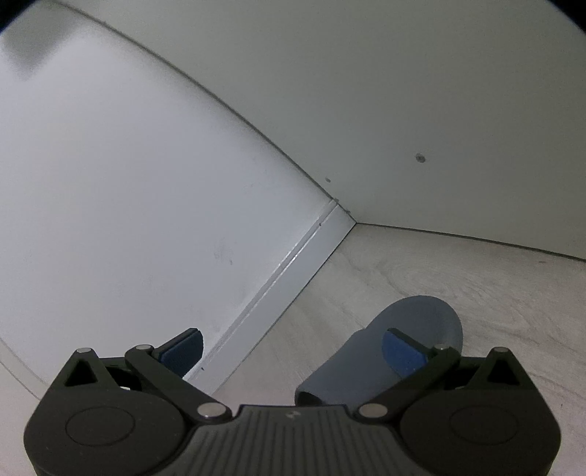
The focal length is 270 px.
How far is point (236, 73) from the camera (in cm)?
30.5
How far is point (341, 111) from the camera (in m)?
0.251
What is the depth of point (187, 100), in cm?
46.9
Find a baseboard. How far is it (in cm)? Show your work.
Position in the image: (310, 253)
Endpoints: (260, 290), (284, 310)
Apparent span = √((284 - 260)² + (310 - 290)²) = 31 px
True span ≈ 7.0 cm
Depth = focal length · true span / apparent span = 270 · 7.0 / 31 = 61.0 cm
